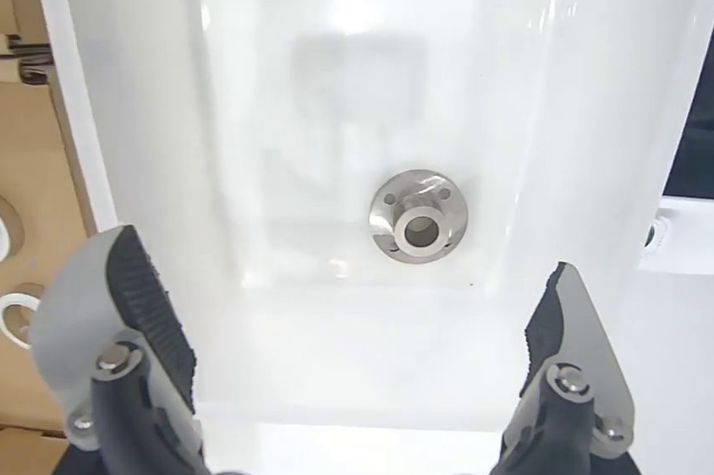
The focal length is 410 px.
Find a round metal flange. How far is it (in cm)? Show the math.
Position in the image: (419, 212)
Opposite edges: (369, 216), (467, 216)
Size in pixels = 467 - 369 = 98 px
Actual size ≈ 5.6 cm
Depth = focal length * actual size / size in pixels = 410 * 5.6 / 98 = 23.4 cm
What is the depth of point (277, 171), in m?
0.230
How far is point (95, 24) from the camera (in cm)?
19.3
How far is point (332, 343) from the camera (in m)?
0.282
